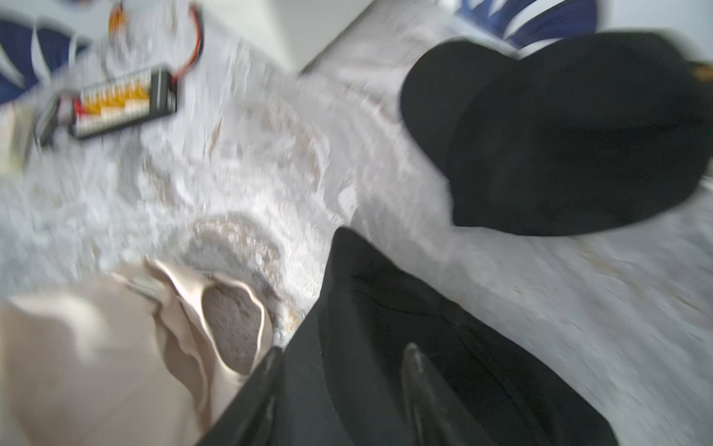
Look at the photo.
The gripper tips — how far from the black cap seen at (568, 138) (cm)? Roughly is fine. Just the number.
19
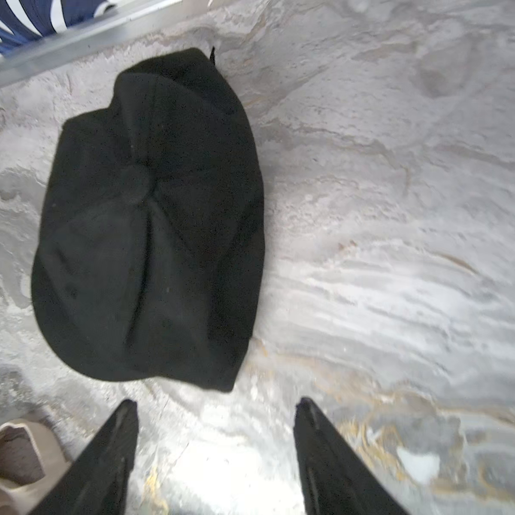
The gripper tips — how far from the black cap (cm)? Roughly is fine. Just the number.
8
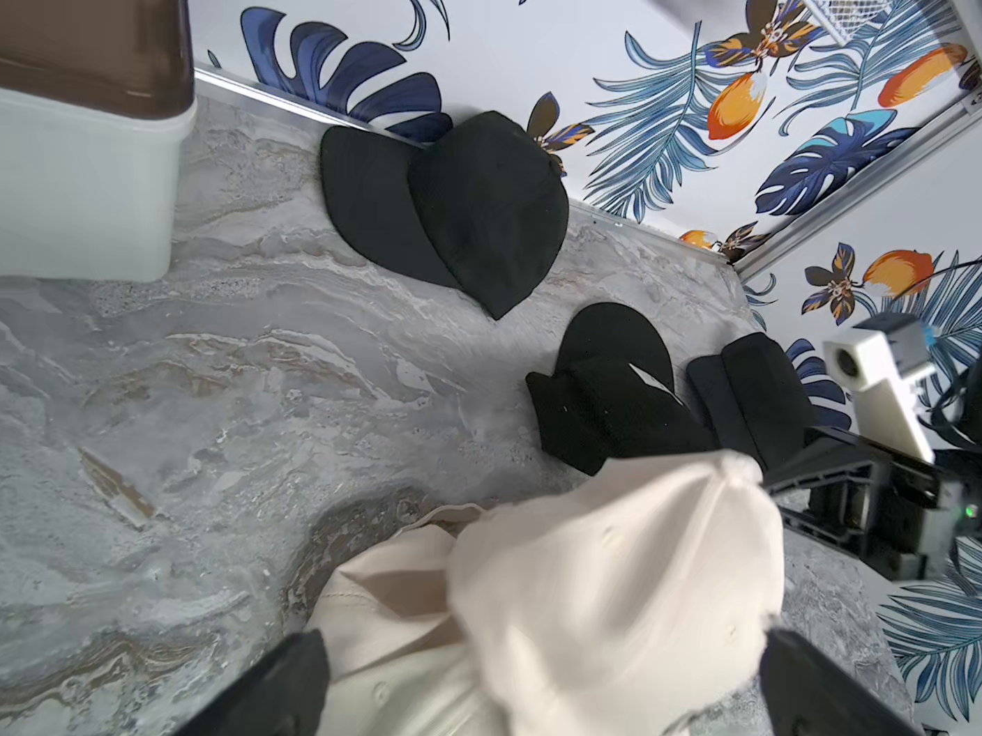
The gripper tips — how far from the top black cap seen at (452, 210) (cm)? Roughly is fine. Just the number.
39
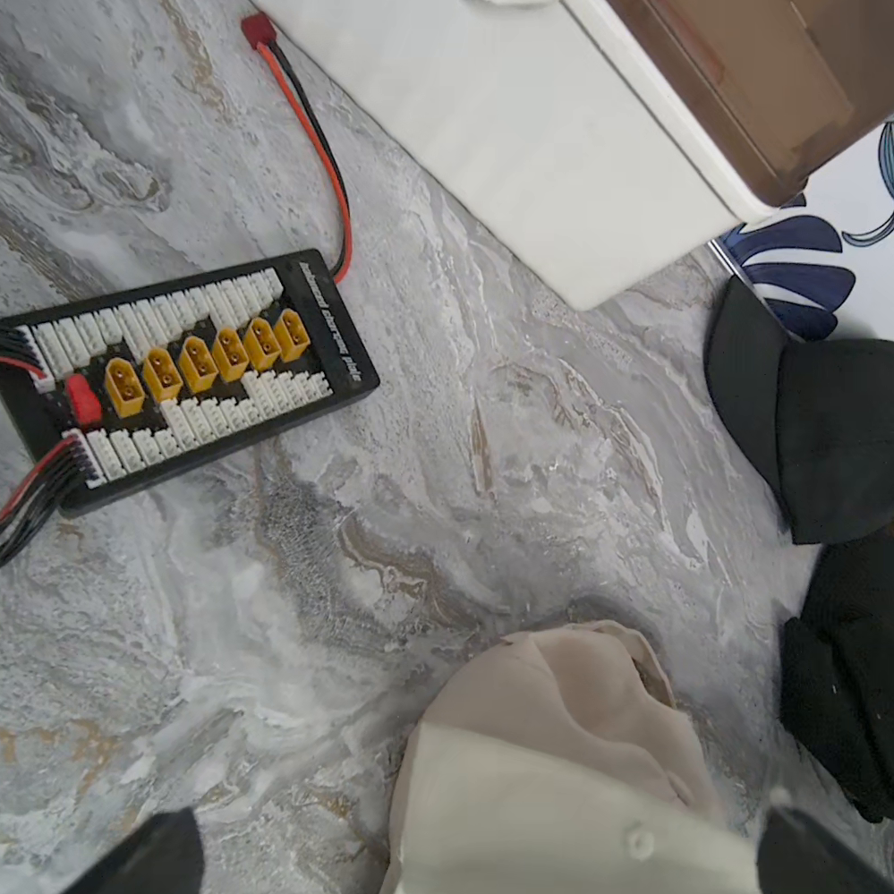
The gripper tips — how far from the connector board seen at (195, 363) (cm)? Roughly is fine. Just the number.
21
